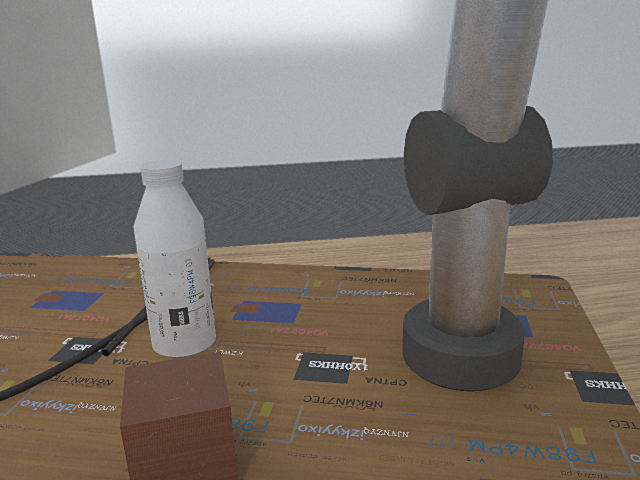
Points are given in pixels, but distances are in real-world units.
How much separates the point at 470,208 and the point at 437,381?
0.126m

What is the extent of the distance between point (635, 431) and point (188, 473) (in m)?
0.274

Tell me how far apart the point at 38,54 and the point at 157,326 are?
15.890ft

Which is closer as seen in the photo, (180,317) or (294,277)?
(180,317)

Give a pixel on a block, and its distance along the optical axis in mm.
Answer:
(178, 420), 299 mm

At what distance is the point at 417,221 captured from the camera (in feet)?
11.260

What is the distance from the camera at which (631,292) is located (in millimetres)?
539

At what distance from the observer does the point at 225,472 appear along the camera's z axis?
31.9cm

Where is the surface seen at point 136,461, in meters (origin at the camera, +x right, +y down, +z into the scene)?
(-0.097, 0.117, 0.301)

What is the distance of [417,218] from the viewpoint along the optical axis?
3483 mm

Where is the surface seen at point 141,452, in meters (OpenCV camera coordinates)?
(-0.094, 0.112, 0.300)

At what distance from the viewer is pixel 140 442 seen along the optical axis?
0.298 metres

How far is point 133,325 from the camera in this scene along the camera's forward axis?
0.496 meters

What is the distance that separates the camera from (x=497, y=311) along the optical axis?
0.407m

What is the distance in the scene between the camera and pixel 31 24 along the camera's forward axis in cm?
444.0

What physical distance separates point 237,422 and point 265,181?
160.65 inches

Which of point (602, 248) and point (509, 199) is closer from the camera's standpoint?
point (509, 199)

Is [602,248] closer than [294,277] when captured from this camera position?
No
